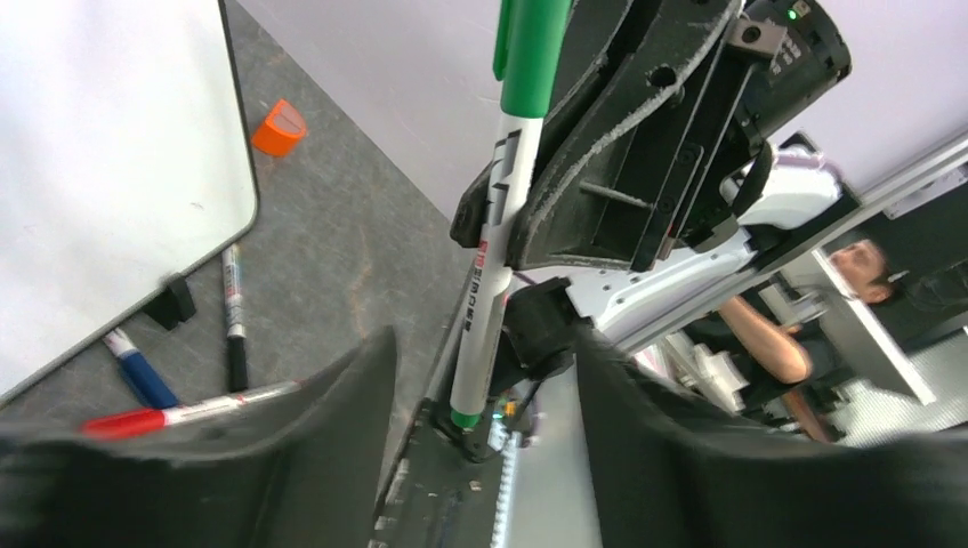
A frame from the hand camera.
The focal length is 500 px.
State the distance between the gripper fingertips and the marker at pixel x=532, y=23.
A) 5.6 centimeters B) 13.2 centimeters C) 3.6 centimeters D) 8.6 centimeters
D
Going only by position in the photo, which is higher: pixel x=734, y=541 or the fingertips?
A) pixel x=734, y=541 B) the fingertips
B
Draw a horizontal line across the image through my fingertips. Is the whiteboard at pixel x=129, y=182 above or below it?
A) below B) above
B
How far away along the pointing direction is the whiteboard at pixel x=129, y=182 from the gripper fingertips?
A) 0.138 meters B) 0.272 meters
A
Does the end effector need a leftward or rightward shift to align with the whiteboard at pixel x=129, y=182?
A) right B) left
B
